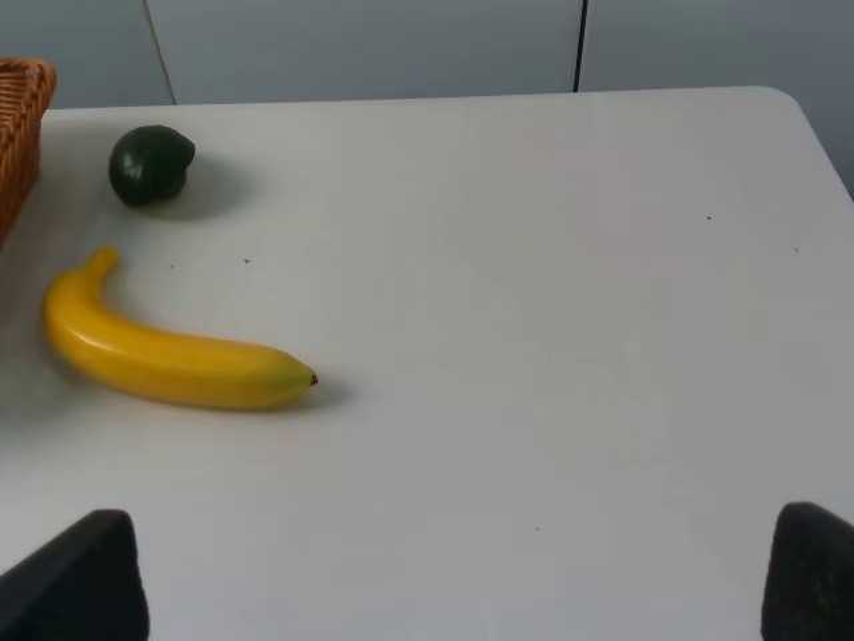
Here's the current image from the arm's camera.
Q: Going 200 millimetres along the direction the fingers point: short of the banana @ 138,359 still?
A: Yes
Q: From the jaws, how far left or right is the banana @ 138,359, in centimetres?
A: Left 15.1 centimetres
